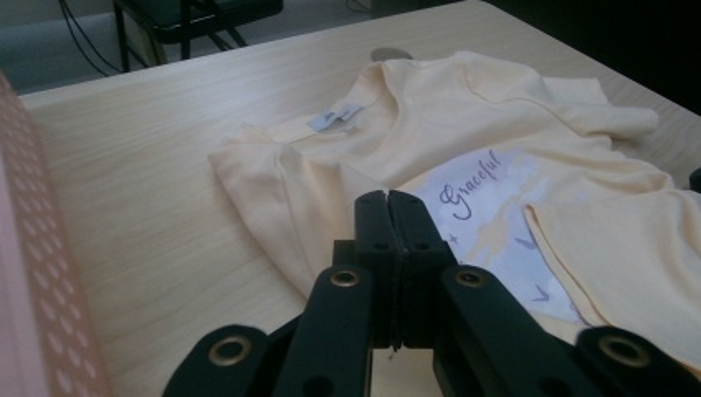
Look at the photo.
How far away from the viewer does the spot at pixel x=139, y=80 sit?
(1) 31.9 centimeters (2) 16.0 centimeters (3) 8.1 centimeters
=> (1)
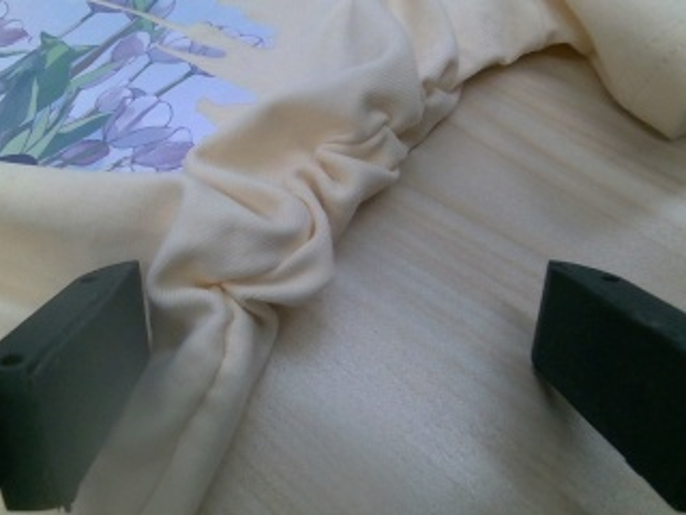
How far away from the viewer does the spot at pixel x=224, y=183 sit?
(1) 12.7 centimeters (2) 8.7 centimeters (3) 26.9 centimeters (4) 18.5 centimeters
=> (2)
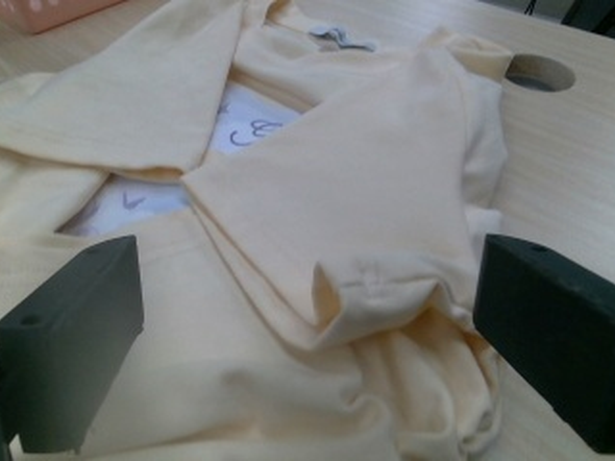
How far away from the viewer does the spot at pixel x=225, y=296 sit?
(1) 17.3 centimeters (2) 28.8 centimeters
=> (1)
